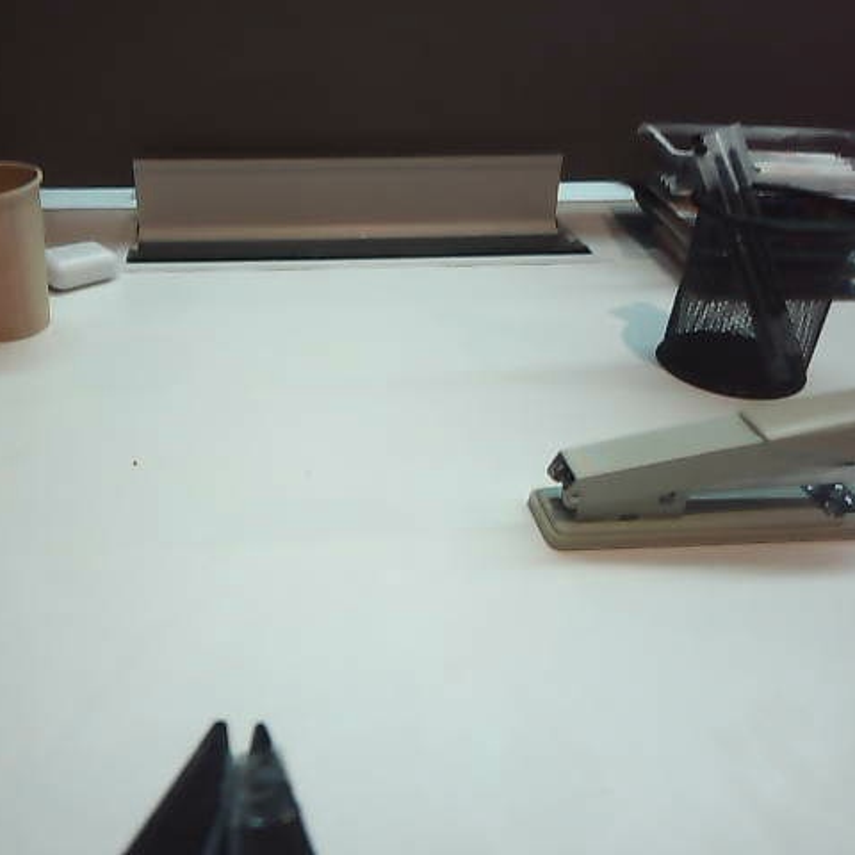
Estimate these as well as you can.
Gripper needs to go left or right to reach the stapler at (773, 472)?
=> From what I can see, right.
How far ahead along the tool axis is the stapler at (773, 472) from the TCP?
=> 225 mm along the approach axis.
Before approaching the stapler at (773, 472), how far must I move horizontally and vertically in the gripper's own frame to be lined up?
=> Go 198 mm right and 101 mm down.
